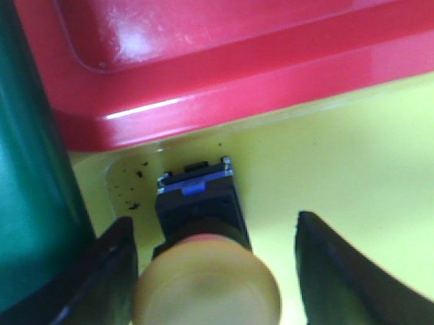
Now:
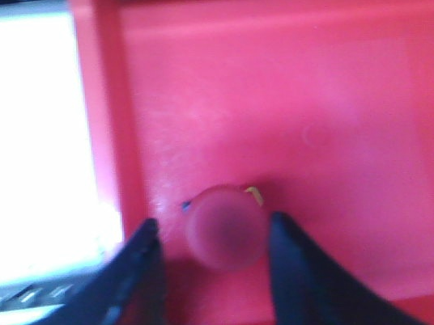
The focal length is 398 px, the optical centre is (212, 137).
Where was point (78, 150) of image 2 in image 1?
out of view
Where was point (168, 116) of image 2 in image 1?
out of view
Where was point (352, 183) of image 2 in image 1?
out of view
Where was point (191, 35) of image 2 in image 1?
out of view
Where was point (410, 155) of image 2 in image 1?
out of view
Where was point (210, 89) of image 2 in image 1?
out of view
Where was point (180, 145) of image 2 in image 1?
out of view
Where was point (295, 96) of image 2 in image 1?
out of view
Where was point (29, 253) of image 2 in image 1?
out of view
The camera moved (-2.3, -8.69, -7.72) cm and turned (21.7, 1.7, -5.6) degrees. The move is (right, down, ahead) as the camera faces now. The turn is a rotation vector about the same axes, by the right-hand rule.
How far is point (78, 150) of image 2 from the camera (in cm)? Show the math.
Match in image 1: out of view, so can't triangulate
Estimated depth ≈ 24.6 cm
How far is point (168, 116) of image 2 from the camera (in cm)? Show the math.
Match in image 1: out of view, so can't triangulate
Estimated depth ≈ 24.9 cm
